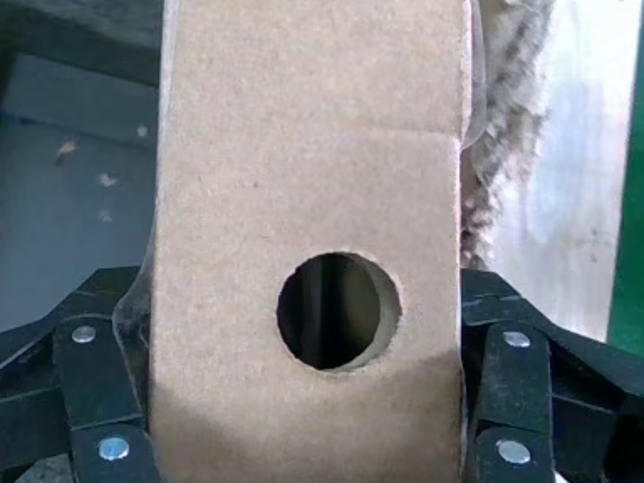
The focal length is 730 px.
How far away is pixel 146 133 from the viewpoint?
1.480ft

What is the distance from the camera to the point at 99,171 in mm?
454

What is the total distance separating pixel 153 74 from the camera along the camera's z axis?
1.411 ft

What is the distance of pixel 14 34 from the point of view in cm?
41.1

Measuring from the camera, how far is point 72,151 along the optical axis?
1.482ft
